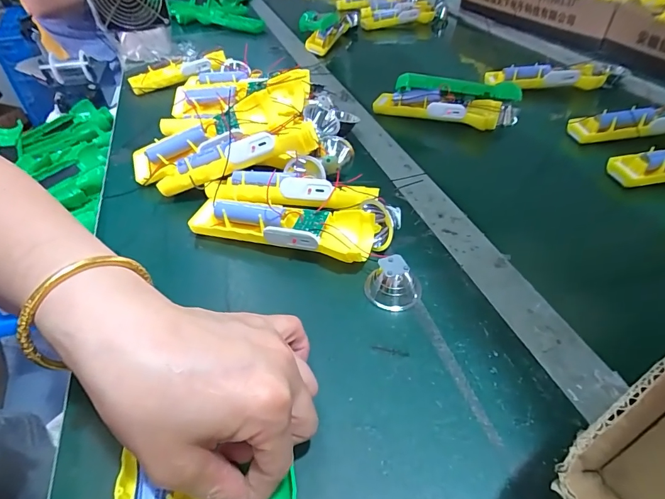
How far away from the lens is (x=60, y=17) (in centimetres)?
118.6

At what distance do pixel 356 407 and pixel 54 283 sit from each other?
0.581 feet

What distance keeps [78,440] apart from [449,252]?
29.9cm

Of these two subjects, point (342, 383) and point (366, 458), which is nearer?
point (366, 458)

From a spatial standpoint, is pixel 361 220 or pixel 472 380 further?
pixel 361 220

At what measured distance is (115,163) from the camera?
467 millimetres

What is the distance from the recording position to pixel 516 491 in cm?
21.0

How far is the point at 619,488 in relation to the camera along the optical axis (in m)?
0.204

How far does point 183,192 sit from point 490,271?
308 mm

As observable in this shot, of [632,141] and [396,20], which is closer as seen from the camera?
[632,141]

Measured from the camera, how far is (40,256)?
0.189 m

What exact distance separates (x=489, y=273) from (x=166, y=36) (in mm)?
719

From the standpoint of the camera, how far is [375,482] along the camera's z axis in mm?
215

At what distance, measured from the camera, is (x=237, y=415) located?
0.533 ft

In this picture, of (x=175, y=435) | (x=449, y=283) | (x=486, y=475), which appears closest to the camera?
(x=175, y=435)

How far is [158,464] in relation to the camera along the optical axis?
0.525ft

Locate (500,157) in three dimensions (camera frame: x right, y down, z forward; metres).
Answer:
(0.224, -0.123, 0.525)

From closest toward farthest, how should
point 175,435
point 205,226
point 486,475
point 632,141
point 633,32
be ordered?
point 175,435 → point 486,475 → point 205,226 → point 632,141 → point 633,32

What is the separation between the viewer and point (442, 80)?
507 mm

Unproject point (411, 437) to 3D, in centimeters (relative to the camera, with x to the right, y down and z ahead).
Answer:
(4.7, 11.1, 23.2)

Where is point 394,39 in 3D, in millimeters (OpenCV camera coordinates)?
(143, -485, 911)

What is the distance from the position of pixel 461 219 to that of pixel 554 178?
0.637 ft

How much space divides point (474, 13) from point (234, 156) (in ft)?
2.878
